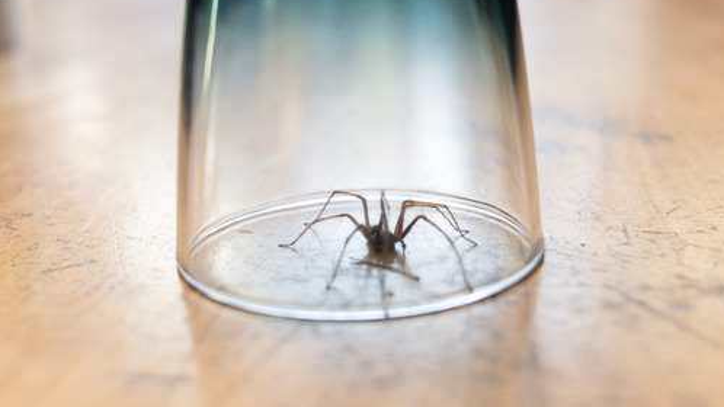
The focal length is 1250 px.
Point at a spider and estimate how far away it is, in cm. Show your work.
Pixel: (387, 234)
Edges: (279, 244), (476, 242)
Span in pixels = √((476 - 279)² + (244 - 242)²) = 197 px
True span ≈ 4.3 cm
Depth = focal length × true span / span in pixels = 1250 × 4.3 / 197 = 27.3 cm
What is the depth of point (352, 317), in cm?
24.7
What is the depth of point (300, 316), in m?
0.250
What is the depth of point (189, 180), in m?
0.290
